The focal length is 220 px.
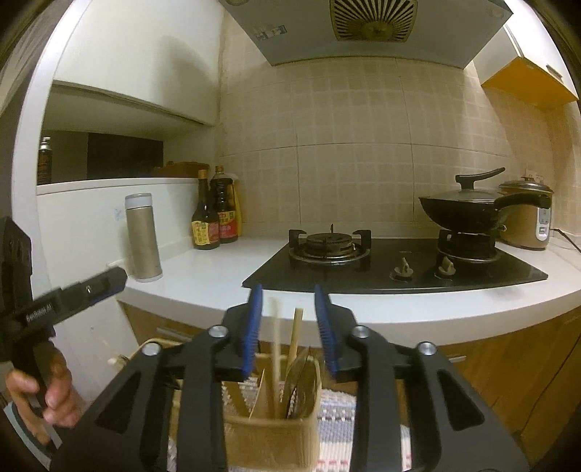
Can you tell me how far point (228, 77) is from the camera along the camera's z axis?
0.813 m

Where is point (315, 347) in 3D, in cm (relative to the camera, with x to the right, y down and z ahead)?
(3.8, 16.5, 29.8)

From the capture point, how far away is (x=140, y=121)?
0.601 m

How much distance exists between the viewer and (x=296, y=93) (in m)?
0.766

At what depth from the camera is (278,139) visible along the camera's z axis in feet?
2.706

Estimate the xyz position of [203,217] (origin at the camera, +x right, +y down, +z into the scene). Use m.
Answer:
(-0.284, -0.060, 0.692)

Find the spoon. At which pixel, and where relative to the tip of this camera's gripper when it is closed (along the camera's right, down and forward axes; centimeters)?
[296, 376], offset (0.4, 8.9, 4.1)

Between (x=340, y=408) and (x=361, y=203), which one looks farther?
(x=361, y=203)

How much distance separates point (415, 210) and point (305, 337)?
26.83 inches

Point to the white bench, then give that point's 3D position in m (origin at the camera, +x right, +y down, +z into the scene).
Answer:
(203, 276), at (-0.194, 0.092, 0.471)

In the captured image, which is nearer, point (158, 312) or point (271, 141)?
point (158, 312)

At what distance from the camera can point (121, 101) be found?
0.414m

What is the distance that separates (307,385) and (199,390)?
0.472 feet

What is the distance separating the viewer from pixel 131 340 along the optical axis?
0.443 meters

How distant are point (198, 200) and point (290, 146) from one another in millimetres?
410

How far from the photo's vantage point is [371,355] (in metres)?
0.068

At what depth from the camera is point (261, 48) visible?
0.618m

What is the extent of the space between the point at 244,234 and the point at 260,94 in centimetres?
61.0

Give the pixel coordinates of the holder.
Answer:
[272,439]

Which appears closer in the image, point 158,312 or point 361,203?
point 158,312
